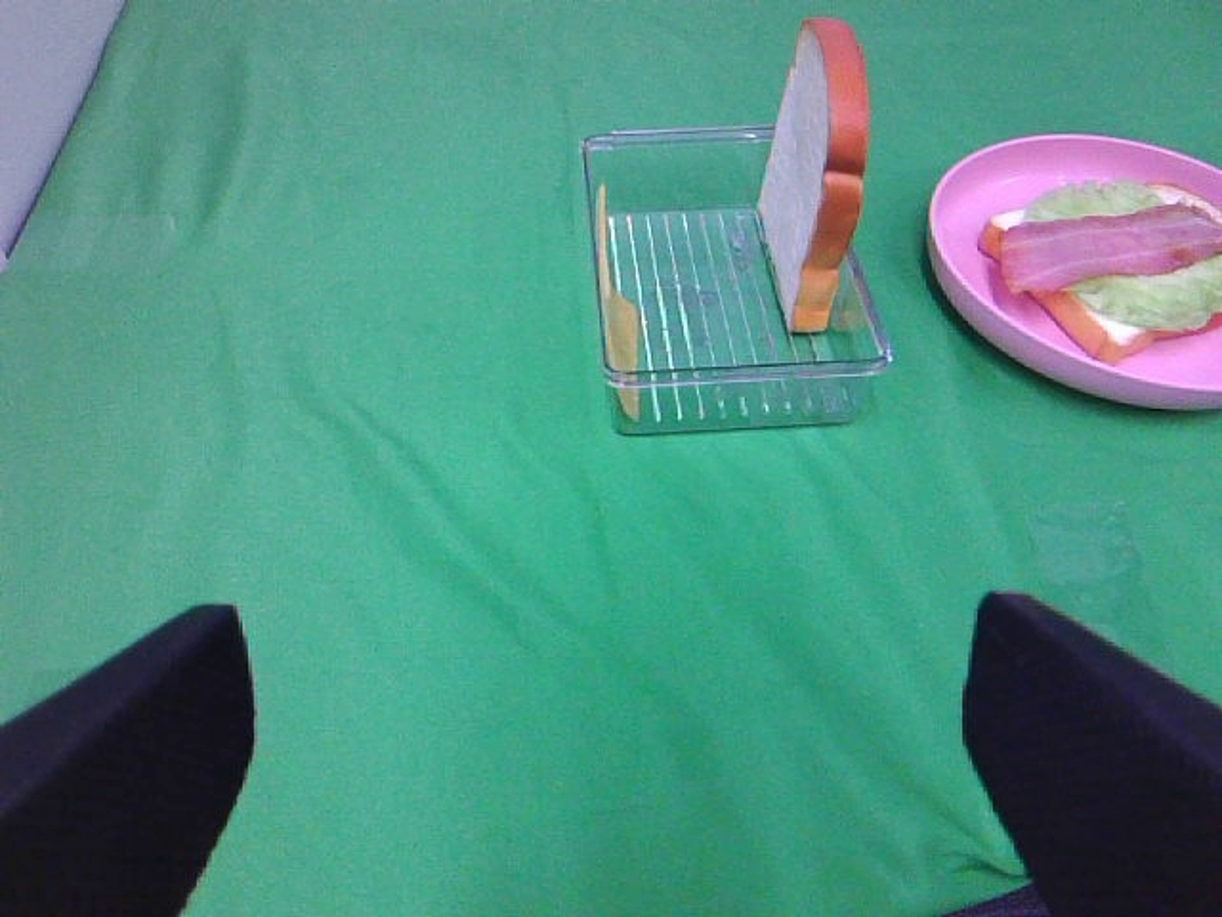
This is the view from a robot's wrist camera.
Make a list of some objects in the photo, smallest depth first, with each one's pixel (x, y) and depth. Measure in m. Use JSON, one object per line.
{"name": "bread slice", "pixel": [810, 203], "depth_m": 0.455}
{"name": "bread slice", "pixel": [1108, 341], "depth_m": 0.477}
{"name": "pink plate", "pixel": [1186, 371], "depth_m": 0.480}
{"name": "lettuce leaf", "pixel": [1184, 298], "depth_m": 0.485}
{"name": "bacon slice", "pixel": [1054, 255], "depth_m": 0.494}

